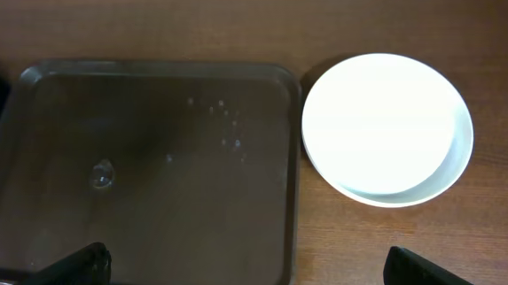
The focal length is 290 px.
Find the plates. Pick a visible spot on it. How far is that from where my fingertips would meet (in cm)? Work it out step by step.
Where the fingertips would meet: at (245, 259), depth ≈ 9.5 cm
Plates: at (381, 124), depth ≈ 35.6 cm
Forward = object depth − fingertip depth = 35.6 − 9.5 = 26.1 cm
Right of the fingertips ≈ 16.9 cm
Down from the fingertips ≈ -7.1 cm
Distance = √(forward² + right² + down²) = √(26.1² + 16.9² + (-7.1)²) = 31.9 cm
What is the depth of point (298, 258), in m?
0.32
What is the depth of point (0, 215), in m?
0.36
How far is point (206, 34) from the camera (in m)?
0.43
